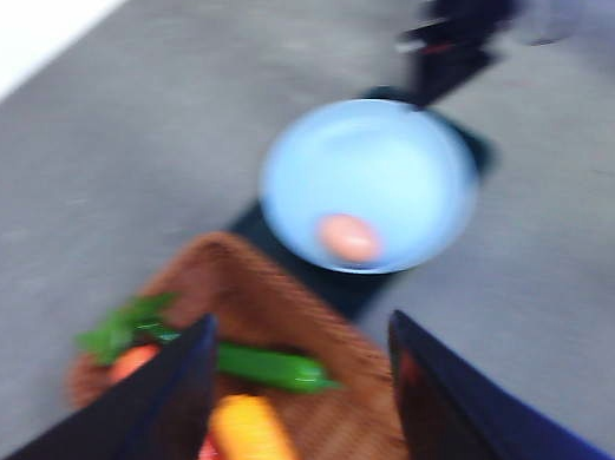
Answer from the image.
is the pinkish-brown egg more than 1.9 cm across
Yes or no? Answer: Yes.
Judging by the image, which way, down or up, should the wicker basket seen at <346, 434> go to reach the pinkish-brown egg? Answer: Up.
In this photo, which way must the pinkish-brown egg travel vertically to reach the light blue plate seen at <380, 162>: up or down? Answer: Up.
